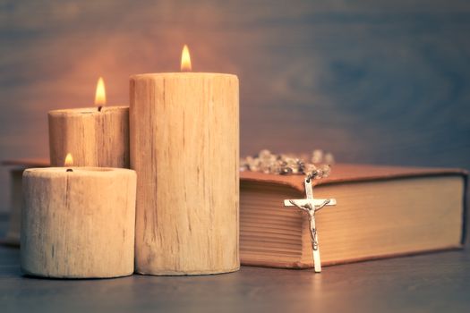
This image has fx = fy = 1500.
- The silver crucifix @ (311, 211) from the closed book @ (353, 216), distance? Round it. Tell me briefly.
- Around 6 centimeters.
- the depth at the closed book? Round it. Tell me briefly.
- 98 centimeters or so.
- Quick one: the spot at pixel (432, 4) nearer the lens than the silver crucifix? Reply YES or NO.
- NO
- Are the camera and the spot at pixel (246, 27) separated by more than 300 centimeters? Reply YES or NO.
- NO
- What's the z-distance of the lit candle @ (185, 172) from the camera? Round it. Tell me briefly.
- Somewhere near 92 centimeters.
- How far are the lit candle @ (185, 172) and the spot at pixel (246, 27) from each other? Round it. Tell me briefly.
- Somewhere around 34 centimeters.
